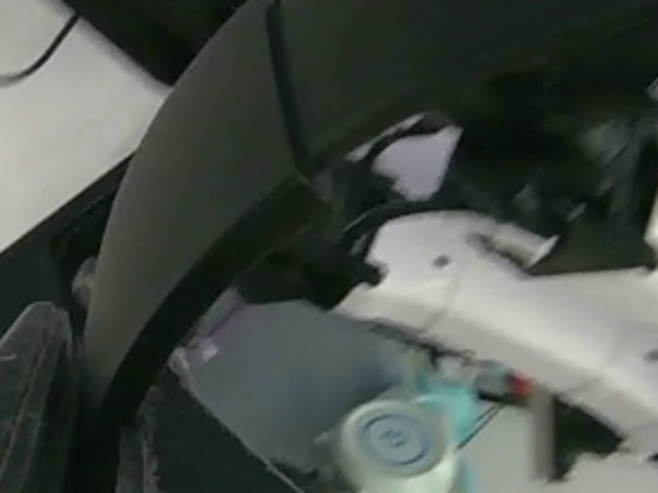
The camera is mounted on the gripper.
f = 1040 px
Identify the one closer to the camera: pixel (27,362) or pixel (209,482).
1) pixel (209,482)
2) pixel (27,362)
1
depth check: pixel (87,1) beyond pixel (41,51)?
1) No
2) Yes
1
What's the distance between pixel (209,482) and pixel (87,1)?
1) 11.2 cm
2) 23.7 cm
2
